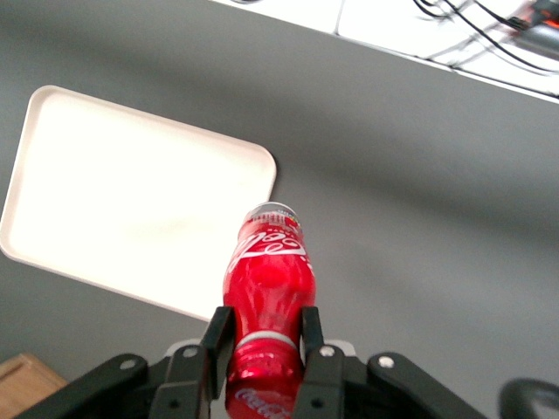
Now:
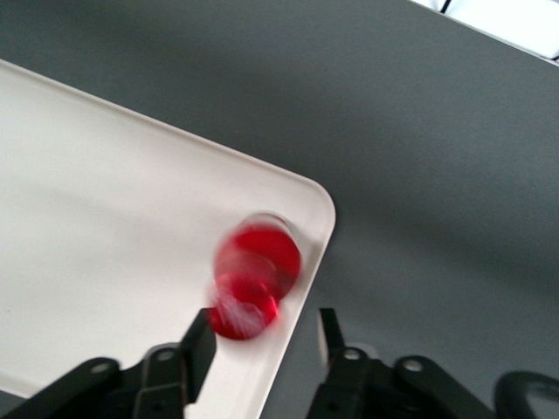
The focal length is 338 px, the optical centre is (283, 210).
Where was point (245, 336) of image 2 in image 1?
moved
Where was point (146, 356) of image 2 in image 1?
on the gripper
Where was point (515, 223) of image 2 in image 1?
[402, 171]
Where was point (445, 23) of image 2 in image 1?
[343, 44]
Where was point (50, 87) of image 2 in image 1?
[102, 110]
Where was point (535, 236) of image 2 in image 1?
[417, 179]
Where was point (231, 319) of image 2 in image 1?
moved
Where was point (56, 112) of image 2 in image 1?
[107, 124]
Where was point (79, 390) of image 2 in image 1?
on the gripper
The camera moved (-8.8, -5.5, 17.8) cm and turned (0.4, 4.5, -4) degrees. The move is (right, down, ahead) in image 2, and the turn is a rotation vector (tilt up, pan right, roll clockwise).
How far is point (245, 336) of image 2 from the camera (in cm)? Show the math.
In image 1: it moved, so can't triangulate
Estimated depth ≈ 13.0 cm
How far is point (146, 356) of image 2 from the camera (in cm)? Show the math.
In image 1: it moves with the camera, so can't triangulate
Estimated depth ≈ 10.7 cm
